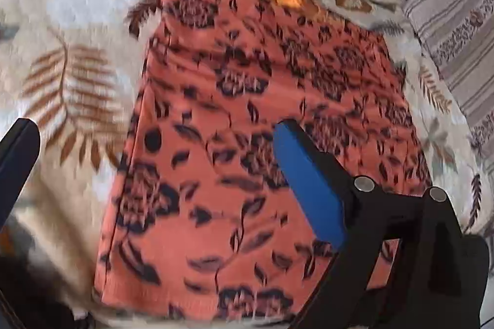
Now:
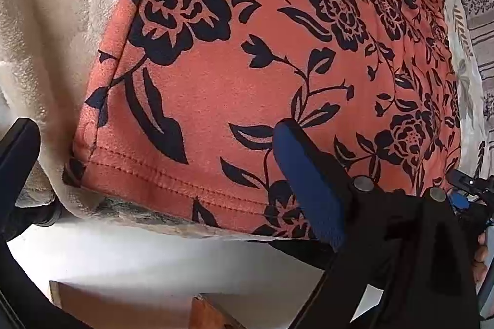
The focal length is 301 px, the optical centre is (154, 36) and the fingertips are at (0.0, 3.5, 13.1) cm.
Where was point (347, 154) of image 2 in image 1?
[284, 262]
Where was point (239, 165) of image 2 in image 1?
[196, 283]
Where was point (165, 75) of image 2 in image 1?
[141, 240]
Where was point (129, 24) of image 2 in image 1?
[116, 216]
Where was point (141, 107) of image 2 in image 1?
[129, 259]
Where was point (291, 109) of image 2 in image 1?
[231, 245]
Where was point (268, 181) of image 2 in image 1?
[218, 289]
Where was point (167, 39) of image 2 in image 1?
[139, 220]
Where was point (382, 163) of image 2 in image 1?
[317, 260]
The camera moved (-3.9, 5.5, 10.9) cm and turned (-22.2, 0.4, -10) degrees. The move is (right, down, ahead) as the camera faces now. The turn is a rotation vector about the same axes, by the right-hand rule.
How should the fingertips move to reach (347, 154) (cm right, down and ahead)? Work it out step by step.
In image 1: (284, 262)
Lens distortion: too large to triangulate
Estimated depth ≈ 16.0 cm
Right of the camera ≈ 13.0 cm
Down from the camera ≈ 8.0 cm
From the fingertips = (right, down, depth) − fingertips = (13.0, 8.0, 16.0) − (0.0, 3.5, 13.1) = (13.0, 4.5, 2.9) cm
If I closed now, would that point be between the fingertips? no
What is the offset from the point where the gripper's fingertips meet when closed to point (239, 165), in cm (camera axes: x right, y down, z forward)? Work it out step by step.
In image 1: (196, 283)
Lens distortion: too large to triangulate
Estimated depth ≈ 13.7 cm
Right of the camera ≈ 4.3 cm
Down from the camera ≈ 6.5 cm
From the fingertips = (right, down, depth) − fingertips = (4.3, 6.5, 13.7) − (0.0, 3.5, 13.1) = (4.3, 3.0, 0.6) cm
If I closed now, would that point be between the fingertips? no
